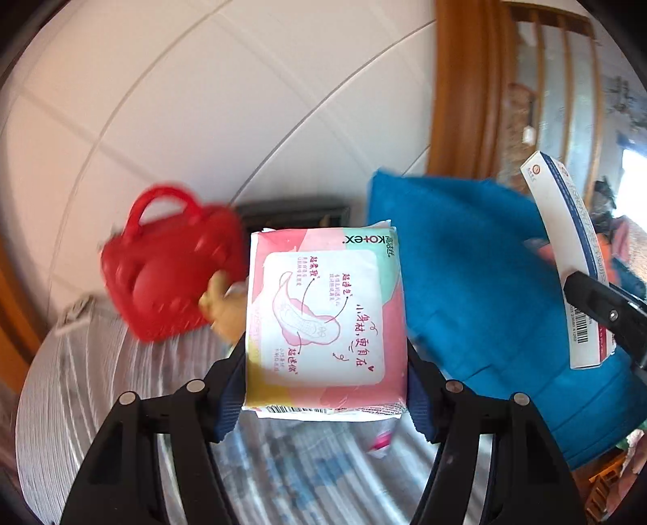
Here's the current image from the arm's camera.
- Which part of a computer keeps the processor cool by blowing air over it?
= The cooling fan
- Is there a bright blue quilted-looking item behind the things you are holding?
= Yes, there is a bright blue quilted-looking item in the background.
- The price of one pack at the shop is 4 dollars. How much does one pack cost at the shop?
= 4 dollars
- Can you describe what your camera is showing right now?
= Black gripper jaws are around a pink and green Kotex pack, with a red handled object, a blue quilted item and a white box nearby, in front of a white tiled wall.
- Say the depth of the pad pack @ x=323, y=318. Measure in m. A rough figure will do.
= 0.10
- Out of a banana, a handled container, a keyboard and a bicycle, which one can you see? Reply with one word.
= Container
